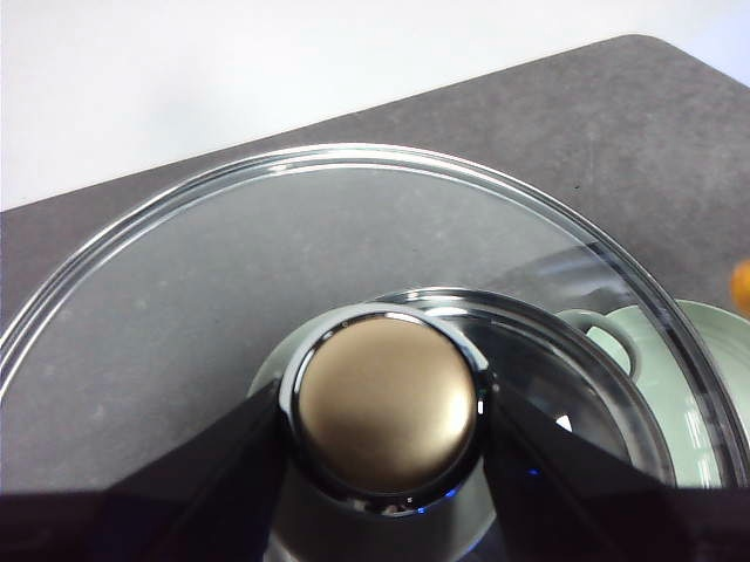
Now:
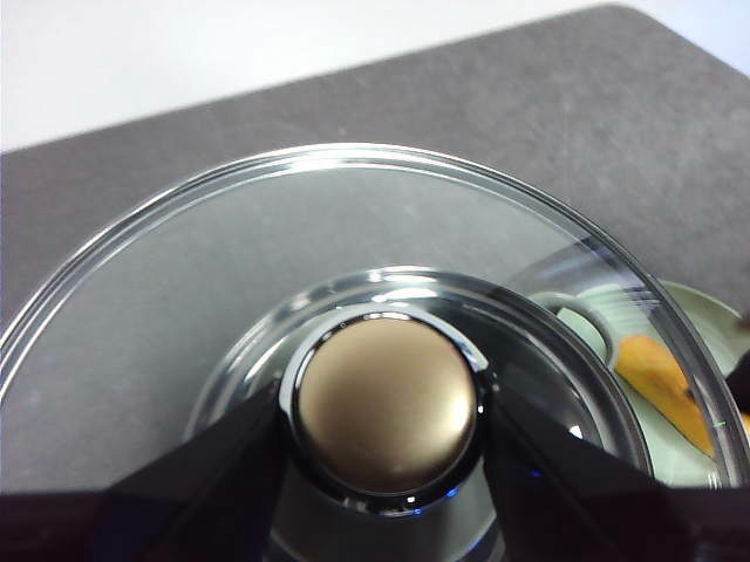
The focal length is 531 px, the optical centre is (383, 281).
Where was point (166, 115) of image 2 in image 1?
[214, 155]
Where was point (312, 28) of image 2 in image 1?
[346, 71]
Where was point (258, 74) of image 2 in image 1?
[297, 114]
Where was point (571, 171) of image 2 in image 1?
[597, 197]
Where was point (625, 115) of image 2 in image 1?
[649, 141]
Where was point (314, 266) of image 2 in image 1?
[352, 291]
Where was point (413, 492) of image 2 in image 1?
moved
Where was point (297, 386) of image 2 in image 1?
moved
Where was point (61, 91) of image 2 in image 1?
[120, 136]
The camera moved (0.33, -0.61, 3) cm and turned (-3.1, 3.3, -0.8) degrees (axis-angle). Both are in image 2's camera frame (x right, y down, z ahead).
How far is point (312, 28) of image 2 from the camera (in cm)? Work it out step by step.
Match in image 1: (346, 71)
Lens distortion: small
With the camera's turn undone = (346, 71) rotated by (3.1, -3.3, 0.8) degrees = (317, 35)
Parallax in y = 35 - 28 = 7 px, too small to triangulate
Depth ≈ 69.9 cm
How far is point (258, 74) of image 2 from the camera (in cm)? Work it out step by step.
Match in image 1: (297, 114)
Lens distortion: small
With the camera's turn undone = (297, 114) rotated by (3.1, -3.3, 0.8) degrees = (266, 78)
Parallax in x = 266 - 258 = 8 px, too small to triangulate
Depth ≈ 70.7 cm
